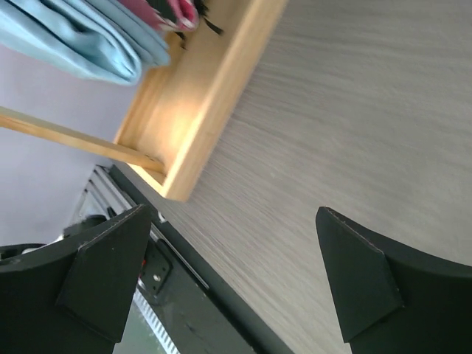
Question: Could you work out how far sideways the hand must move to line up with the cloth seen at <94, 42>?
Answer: Left: 0.153 metres

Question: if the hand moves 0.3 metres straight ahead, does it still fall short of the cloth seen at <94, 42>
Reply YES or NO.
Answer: NO

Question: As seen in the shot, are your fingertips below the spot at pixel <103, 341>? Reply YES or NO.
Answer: NO

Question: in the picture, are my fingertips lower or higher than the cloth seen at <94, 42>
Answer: Lower

